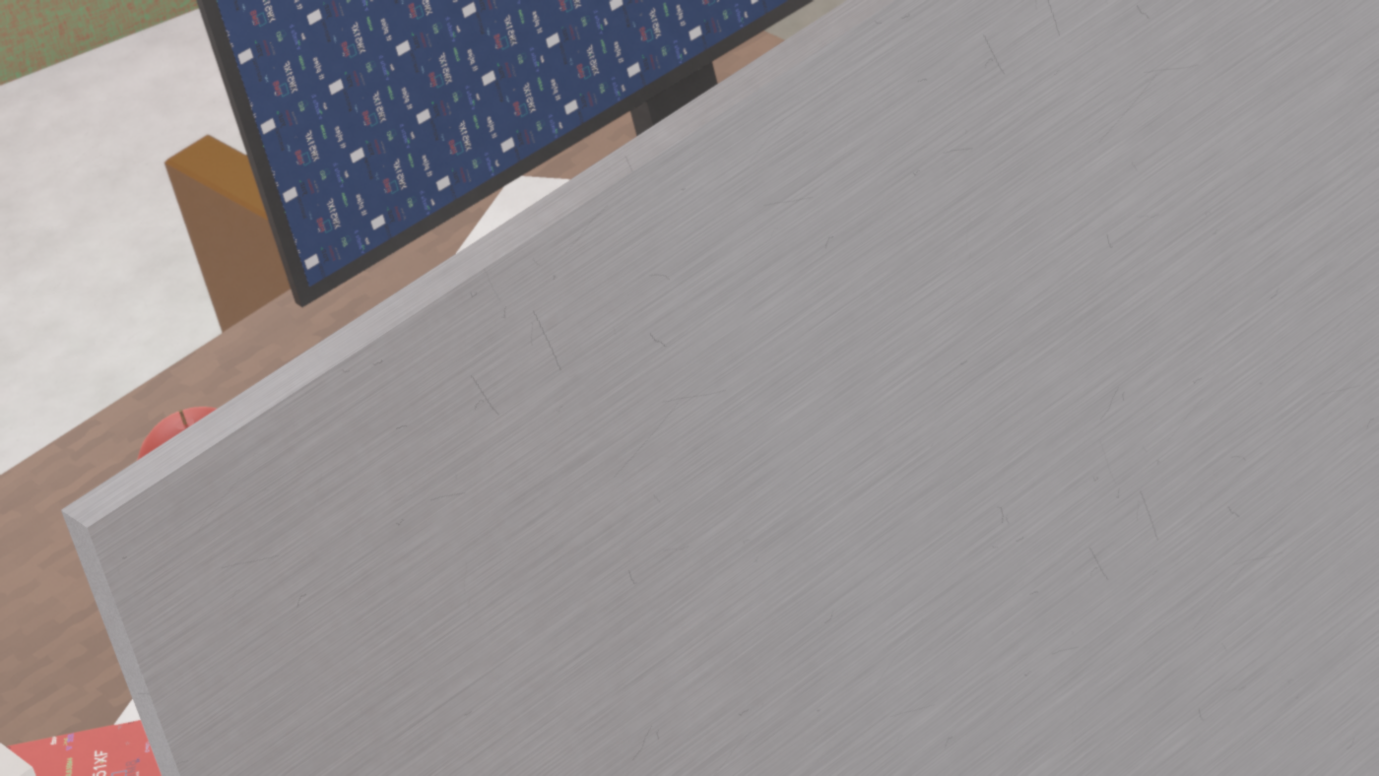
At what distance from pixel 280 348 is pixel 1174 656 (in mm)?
840

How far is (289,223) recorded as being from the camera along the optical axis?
8.944 ft

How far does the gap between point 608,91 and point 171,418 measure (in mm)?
349

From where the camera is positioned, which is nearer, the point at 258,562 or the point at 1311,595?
the point at 258,562

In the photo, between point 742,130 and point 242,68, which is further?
point 242,68

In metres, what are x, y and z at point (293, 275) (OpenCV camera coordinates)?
(-0.245, -0.070, 2.744)

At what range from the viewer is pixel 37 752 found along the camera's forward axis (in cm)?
262.1

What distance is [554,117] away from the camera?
282.2cm

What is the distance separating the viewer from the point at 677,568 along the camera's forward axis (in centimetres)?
204.5

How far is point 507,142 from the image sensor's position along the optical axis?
2.807m

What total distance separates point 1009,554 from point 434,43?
0.698m

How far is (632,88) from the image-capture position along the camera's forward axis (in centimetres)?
285.3

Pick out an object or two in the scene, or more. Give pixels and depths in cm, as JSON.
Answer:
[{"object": "monitor", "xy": [441, 103], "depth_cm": 276.3}]

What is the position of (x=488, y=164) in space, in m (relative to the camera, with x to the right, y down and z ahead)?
(-0.127, -0.141, 2.804)

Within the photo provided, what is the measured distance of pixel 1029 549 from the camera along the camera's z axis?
2202 millimetres

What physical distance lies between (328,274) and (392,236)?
0.162ft

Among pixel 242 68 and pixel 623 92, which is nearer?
pixel 242 68

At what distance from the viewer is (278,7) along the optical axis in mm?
2661
